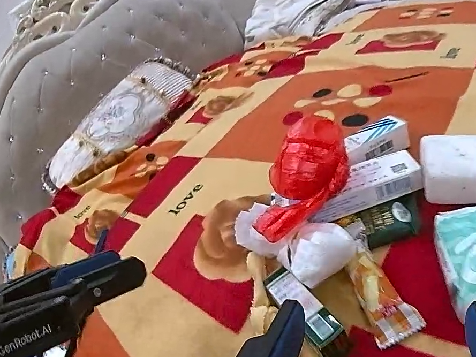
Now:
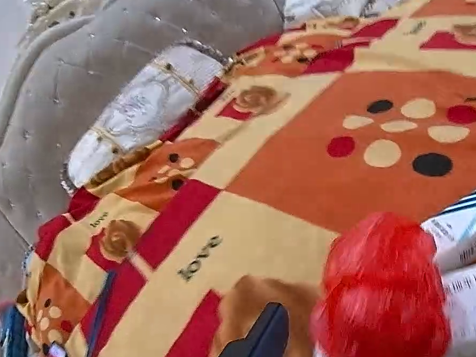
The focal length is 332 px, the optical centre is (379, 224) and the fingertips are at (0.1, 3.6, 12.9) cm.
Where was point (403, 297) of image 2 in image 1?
[320, 149]
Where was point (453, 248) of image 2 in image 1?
[359, 148]
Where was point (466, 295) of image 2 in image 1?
[366, 169]
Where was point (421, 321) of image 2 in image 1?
[330, 159]
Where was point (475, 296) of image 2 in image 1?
[372, 169]
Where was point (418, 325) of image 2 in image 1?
[328, 160]
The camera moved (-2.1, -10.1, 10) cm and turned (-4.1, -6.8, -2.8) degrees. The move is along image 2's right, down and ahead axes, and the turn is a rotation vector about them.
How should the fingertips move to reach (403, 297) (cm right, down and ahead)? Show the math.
Match in image 1: (320, 149)
Lens distortion: small
With the camera's turn undone = (320, 149) rotated by (4.1, 6.8, 2.8) degrees = (364, 123)
Shift in y = 123 - 297 = -174 px
Pixels from centre = 123 - 224 = -101 px
Depth = (focal length * move down - pixels from centre * move ahead) / shift = (332 * (-10.1) - (-101) * 10) / (-174) = (-3353.2 - (-1010)) / (-174) = -2343.2 / (-174) = 13.5 cm
Right of the camera = (x - centre x) * depth / focal length = (403 - 379) * 13.5 / 332 = 1.0 cm
Down from the camera = (y - centre y) * depth / focal length = (297 - 224) * 13.5 / 332 = 3.0 cm
Offset = (right, down, depth) - fingertips = (1.0, 3.0, 13.5) - (0.1, 3.6, 12.9) = (0.9, -0.6, 0.6) cm
Would the fingertips close on that exact spot? maybe
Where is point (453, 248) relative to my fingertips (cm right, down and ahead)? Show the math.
Match in image 1: (359, 148)
Lens distortion: small
With the camera's turn undone = (359, 148) rotated by (4.1, 6.8, 2.8) degrees = (403, 123)
Shift in y = 123 - 248 = -125 px
Pixels from centre = 123 - 224 = -101 px
Depth = (focal length * move down - pixels from centre * move ahead) / shift = (332 * (-10.1) - (-101) * 10) / (-125) = (-3353.2 - (-1010)) / (-125) = -2343.2 / (-125) = 18.7 cm
Right of the camera = (x - centre x) * depth / focal length = (453 - 379) * 18.7 / 332 = 4.2 cm
Down from the camera = (y - centre y) * depth / focal length = (248 - 224) * 18.7 / 332 = 1.4 cm
Offset = (right, down, depth) - fingertips = (4.2, 1.4, 18.7) - (0.1, 3.6, 12.9) = (4.1, -2.2, 5.8) cm
Would the fingertips close on that exact spot? no
